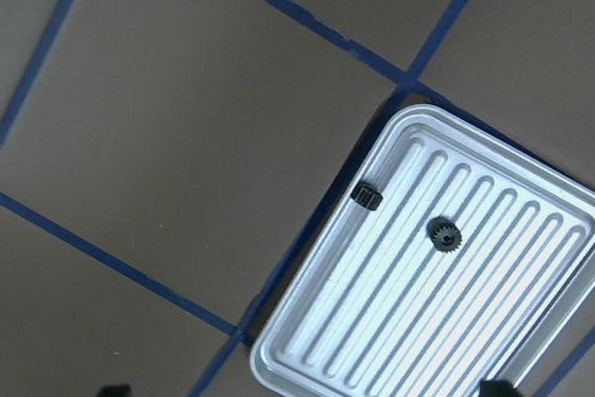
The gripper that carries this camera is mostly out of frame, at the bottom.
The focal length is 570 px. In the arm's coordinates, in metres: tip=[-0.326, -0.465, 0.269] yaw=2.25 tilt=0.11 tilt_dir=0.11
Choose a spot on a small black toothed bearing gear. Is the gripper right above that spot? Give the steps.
Small black toothed bearing gear: at (443, 233)
Going straight down, the gripper lands at: (297, 192)
Offset right in the picture ≈ 0.107 m
Offset up in the picture ≈ -0.030 m
Picture right, in the arm's axes = (cos(yaw), sin(yaw)) = (cos(2.25), sin(2.25)) = (-0.628, 0.778)
Picture up, in the arm's axes = (-sin(yaw), cos(yaw)) = (-0.778, -0.628)
Move = offset right * picture right + offset up * picture up = 0.107 * (-0.628, 0.778) + (-0.030) * (-0.778, -0.628) = (-0.044, 0.102) m
New position = tip + move = (-0.326, -0.465) + (-0.044, 0.102) = (-0.370, -0.363) m
Distance to move = sqrt((-0.044)^2 + 0.102^2) = 0.111 m
Lined up (within 0.02 m)? 0.111 >= 0.02, so no
